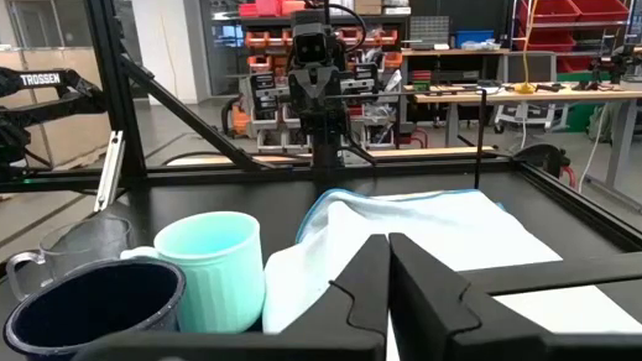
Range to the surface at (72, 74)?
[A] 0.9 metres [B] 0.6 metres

A

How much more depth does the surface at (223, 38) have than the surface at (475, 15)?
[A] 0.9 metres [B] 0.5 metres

A

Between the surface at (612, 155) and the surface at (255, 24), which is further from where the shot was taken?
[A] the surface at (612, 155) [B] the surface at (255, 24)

A

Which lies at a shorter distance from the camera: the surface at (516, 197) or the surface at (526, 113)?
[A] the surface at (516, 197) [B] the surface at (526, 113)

A

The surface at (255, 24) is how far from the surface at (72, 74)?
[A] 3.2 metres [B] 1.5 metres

B

